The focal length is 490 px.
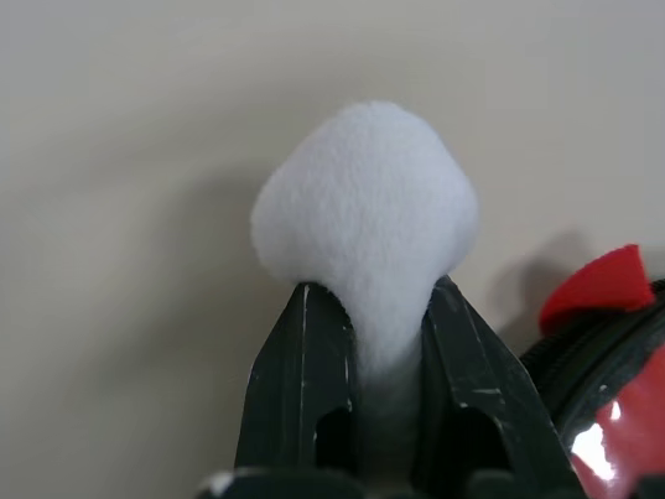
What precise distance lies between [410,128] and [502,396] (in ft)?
0.14

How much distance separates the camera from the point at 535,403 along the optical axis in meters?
0.06

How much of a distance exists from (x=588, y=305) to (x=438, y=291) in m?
0.06

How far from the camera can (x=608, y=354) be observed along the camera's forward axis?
9.7cm

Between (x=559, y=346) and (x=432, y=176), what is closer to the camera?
(x=432, y=176)

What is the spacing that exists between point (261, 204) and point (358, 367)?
0.109 feet

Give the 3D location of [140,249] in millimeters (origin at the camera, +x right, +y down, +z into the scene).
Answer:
(-42, 0, 104)

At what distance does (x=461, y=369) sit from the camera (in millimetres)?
62

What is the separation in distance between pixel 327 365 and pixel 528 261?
8.0cm

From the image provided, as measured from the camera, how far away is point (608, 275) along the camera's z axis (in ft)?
0.35

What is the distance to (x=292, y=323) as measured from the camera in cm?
6.7

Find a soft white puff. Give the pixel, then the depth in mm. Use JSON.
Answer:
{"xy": [363, 204], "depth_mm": 70}

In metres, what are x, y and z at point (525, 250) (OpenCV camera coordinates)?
(0.049, 0.000, 0.123)

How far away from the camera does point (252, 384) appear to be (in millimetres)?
63

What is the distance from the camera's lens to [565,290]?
11.1 centimetres

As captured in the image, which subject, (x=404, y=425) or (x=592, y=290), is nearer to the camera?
(x=404, y=425)

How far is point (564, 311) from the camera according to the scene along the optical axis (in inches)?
4.37
